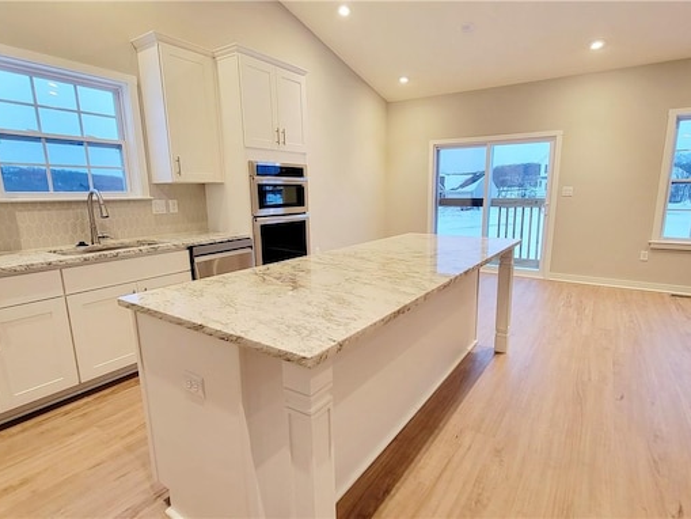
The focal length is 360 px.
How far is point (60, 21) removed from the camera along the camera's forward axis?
7.62 ft

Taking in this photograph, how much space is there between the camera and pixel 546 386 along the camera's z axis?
91.8 inches

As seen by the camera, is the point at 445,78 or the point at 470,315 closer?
the point at 470,315

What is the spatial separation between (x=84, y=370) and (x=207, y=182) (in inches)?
65.8

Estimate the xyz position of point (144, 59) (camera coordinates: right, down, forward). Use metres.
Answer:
(-1.52, -1.51, 2.70)

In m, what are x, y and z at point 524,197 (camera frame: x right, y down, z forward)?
(2.46, -0.85, 5.11)

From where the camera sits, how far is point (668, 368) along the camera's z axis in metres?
2.54

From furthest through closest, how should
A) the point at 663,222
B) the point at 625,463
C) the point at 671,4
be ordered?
the point at 663,222
the point at 671,4
the point at 625,463

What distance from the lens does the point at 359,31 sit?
408cm

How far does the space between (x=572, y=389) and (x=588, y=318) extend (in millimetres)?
1525

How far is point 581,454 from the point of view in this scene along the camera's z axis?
5.69 ft

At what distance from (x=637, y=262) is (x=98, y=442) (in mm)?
5487

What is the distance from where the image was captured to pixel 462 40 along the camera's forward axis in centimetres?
394

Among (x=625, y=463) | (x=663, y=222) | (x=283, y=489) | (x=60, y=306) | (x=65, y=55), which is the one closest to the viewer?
(x=283, y=489)

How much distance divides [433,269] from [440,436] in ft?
2.85

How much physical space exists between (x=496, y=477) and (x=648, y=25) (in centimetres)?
418

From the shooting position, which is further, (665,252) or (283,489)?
(665,252)

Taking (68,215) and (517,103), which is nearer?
(68,215)

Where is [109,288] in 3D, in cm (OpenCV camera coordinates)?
(-144, 18, 217)

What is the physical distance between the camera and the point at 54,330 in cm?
197

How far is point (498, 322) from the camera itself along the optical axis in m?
2.77

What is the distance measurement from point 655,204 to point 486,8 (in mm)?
2926

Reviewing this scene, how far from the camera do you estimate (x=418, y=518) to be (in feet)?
4.57
